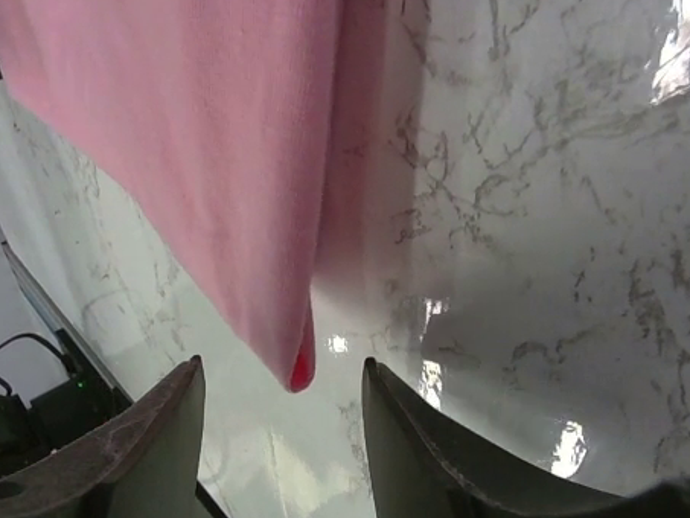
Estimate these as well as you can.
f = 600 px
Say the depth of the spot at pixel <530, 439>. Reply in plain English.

I'd say 13.0 cm.

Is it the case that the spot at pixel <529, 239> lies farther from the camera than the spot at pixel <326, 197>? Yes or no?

No.

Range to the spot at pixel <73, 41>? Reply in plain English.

The depth is 21.2 cm.

